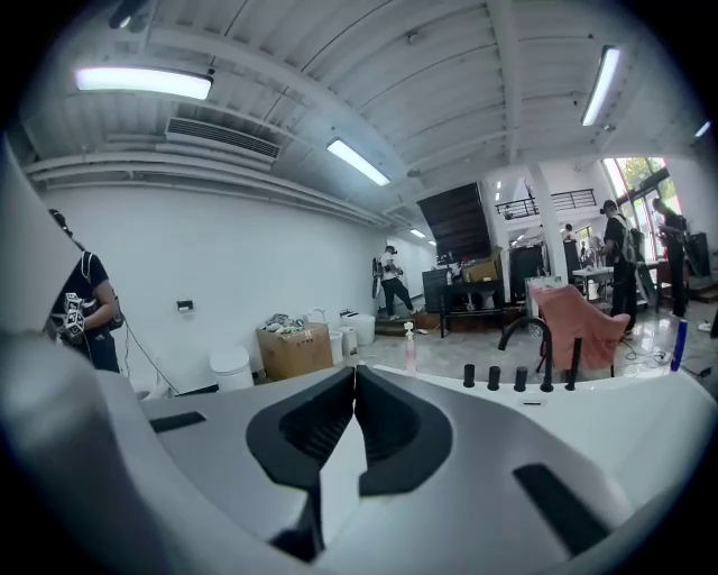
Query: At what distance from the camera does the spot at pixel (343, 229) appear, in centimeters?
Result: 360.9 centimeters
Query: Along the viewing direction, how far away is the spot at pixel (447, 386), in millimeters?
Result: 592 millimeters
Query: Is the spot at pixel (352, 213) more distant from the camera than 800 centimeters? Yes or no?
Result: no
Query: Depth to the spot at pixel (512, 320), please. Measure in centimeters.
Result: 225.8 centimeters
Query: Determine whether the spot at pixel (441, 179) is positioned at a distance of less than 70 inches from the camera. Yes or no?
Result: no
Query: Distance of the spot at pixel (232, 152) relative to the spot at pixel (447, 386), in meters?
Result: 2.761 meters
